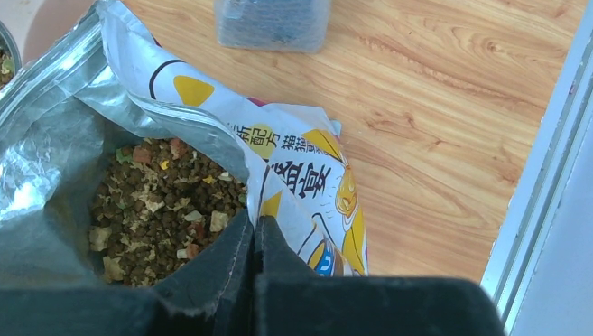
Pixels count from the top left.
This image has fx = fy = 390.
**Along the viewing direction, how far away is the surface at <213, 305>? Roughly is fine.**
about 6 centimetres

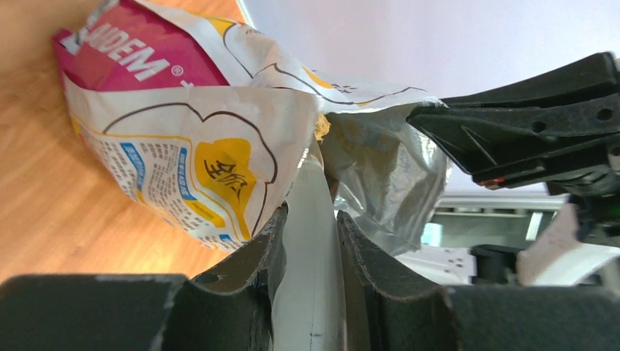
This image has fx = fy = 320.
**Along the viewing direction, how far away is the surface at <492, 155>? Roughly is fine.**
about 23 centimetres

